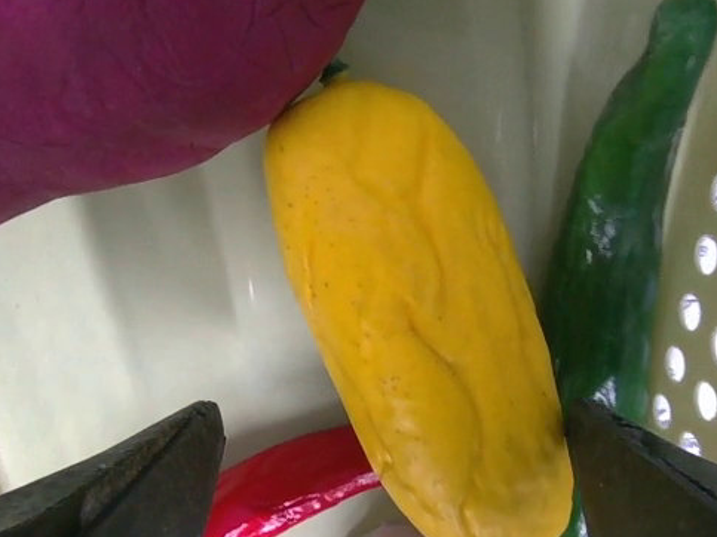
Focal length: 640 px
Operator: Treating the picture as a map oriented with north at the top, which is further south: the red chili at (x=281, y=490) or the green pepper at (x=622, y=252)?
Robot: the red chili
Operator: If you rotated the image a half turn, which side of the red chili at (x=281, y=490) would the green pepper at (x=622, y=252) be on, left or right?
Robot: left
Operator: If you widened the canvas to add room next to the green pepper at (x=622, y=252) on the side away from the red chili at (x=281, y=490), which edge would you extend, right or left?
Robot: right
